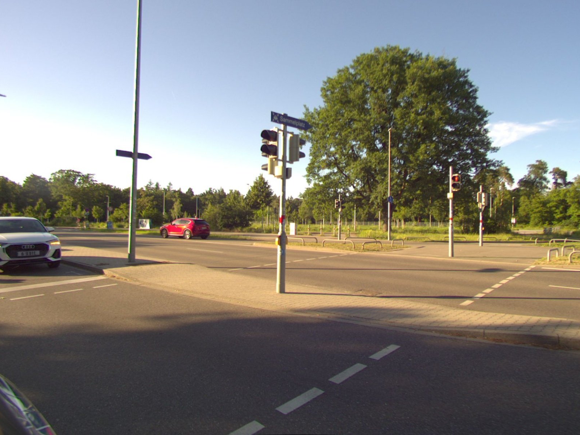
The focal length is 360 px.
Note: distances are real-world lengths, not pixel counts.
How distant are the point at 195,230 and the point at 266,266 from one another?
1706cm

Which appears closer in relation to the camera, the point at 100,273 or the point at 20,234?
the point at 100,273

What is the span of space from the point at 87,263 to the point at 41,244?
131 cm

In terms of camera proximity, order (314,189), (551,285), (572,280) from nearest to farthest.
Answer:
1. (551,285)
2. (572,280)
3. (314,189)

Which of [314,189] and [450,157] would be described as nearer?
[450,157]

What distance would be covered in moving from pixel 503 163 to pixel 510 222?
6060 mm

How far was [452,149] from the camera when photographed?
35008 mm

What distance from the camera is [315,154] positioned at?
4053 centimetres

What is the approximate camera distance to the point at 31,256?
10.1 metres

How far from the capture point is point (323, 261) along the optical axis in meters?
12.5

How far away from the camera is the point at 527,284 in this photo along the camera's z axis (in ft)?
25.0

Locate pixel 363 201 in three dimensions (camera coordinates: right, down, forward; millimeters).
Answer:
(8828, -1832, 43289)

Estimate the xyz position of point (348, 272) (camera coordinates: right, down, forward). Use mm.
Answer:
(1634, 1473, 10034)

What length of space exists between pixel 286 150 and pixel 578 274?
26.5ft

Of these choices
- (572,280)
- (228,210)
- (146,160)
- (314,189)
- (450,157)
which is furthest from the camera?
(314,189)

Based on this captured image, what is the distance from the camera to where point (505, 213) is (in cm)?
3735

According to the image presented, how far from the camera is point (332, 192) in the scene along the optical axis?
4686 cm

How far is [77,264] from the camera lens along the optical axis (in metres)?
11.2

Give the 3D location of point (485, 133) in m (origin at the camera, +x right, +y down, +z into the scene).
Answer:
(20.33, -8.47, 36.86)

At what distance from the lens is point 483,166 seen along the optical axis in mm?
36391

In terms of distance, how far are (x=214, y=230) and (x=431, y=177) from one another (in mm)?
20343

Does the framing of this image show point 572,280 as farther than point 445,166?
No

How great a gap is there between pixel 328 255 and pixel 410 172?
82.0ft
